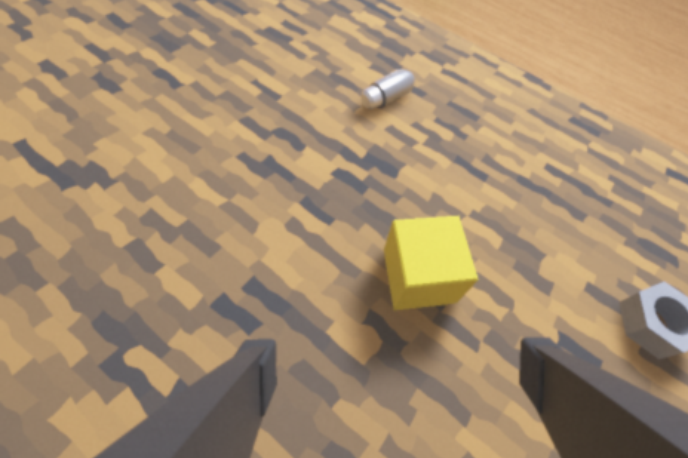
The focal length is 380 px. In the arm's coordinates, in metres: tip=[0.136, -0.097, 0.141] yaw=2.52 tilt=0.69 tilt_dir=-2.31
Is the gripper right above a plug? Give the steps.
Plug: at (387, 89)
Spot straight below the gripper: (366, 399)
Offset right in the image ~ 0.013 m
Offset up in the image ~ 0.229 m
Image right, in the arm's axes = (cos(yaw), sin(yaw)) = (cos(2.52), sin(2.52)) = (-0.813, 0.582)
Image up, in the arm's axes = (-sin(yaw), cos(yaw)) = (-0.582, -0.813)
Move = offset right * image right + offset up * image up = 0.013 * (-0.813, 0.582) + 0.229 * (-0.582, -0.813) = (-0.144, -0.179) m
Target = tip + move = (0.136, -0.097) + (-0.144, -0.179) = (-0.008, -0.276) m
Length of the move = sqrt((-0.144)**2 + (-0.179)**2) = 0.230 m
Lined up (within 0.02 m)? 0.230 >= 0.02, so no
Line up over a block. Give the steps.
Block: at (427, 263)
Spot straight below the gripper: (366, 399)
Offset right in the image ~ 0.029 m
Offset up in the image ~ 0.063 m
Image right, in the arm's axes = (cos(yaw), sin(yaw)) = (cos(2.52), sin(2.52)) = (-0.813, 0.582)
Image up, in the arm's axes = (-sin(yaw), cos(yaw)) = (-0.582, -0.813)
Move = offset right * image right + offset up * image up = 0.029 * (-0.813, 0.582) + 0.063 * (-0.582, -0.813) = (-0.060, -0.034) m
Target = tip + move = (0.136, -0.097) + (-0.060, -0.034) = (0.076, -0.131) m
Length of the move = sqrt((-0.060)**2 + (-0.034)**2) = 0.069 m
Already lined up (within 0.02 m)? 0.069 >= 0.02, so no
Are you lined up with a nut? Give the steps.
Nut: at (673, 316)
Spot straight below the gripper: (366, 399)
Offset right in the image ~ 0.200 m
Offset up in the image ~ 0.047 m
Image right, in the arm's axes = (cos(yaw), sin(yaw)) = (cos(2.52), sin(2.52)) = (-0.813, 0.582)
Image up, in the arm's axes = (-sin(yaw), cos(yaw)) = (-0.582, -0.813)
Move = offset right * image right + offset up * image up = 0.200 * (-0.813, 0.582) + 0.047 * (-0.582, -0.813) = (-0.190, 0.078) m
Target = tip + move = (0.136, -0.097) + (-0.190, 0.078) = (-0.054, -0.019) m
Length of the move = sqrt((-0.190)**2 + 0.078**2) = 0.205 m
Lined up (within 0.02 m)? 0.205 >= 0.02, so no
